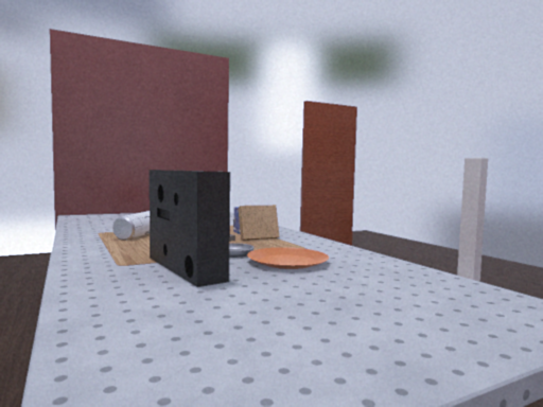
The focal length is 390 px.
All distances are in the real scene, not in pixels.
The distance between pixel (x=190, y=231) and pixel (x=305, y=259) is 9.6 inches.
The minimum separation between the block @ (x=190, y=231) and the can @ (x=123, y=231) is 6.8 inches.
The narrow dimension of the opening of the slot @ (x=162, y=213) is 0.6 inches.
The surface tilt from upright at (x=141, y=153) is 0 degrees.
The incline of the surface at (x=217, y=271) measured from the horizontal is 90 degrees.
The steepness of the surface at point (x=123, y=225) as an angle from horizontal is 88 degrees.
